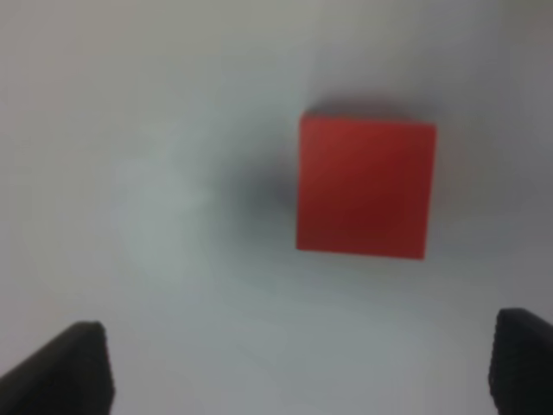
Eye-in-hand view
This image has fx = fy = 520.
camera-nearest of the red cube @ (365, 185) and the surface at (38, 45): The red cube @ (365, 185)
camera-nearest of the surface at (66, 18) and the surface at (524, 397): The surface at (524, 397)
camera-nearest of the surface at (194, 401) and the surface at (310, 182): The surface at (310, 182)
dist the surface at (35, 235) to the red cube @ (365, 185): 12.5 cm
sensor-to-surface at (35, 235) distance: 19.8 cm
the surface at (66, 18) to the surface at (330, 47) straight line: 9.2 cm
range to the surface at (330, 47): 18.0 cm
